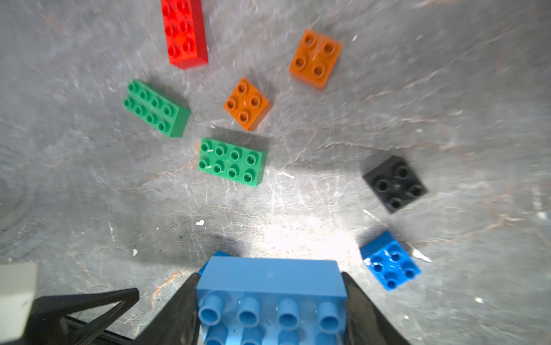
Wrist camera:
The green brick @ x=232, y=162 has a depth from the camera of 18 cm.
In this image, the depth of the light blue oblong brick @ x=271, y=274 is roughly 8 cm.
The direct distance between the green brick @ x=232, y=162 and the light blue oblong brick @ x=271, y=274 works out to 12 cm.
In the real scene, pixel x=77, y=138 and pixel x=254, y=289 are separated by 32 cm, point to point.
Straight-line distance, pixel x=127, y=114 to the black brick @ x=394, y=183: 29 cm.
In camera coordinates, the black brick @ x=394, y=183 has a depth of 15 cm.
